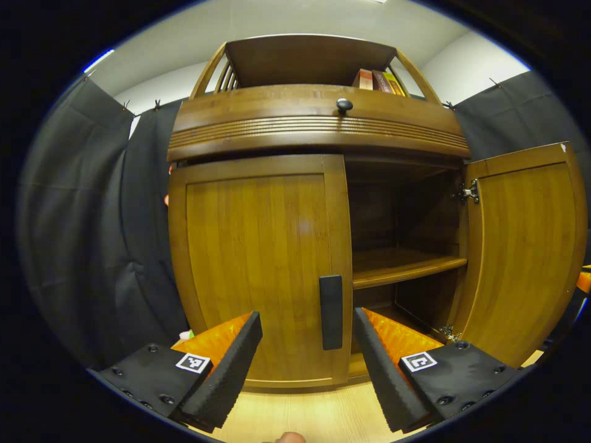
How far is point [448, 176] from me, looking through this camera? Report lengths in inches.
approximately 13.2 in

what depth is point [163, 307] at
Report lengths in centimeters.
approximately 73.7 cm

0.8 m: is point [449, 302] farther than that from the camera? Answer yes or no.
no

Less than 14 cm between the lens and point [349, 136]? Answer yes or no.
no

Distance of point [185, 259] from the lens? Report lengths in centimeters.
approximately 27.0 cm

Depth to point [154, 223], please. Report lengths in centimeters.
approximately 77.9 cm

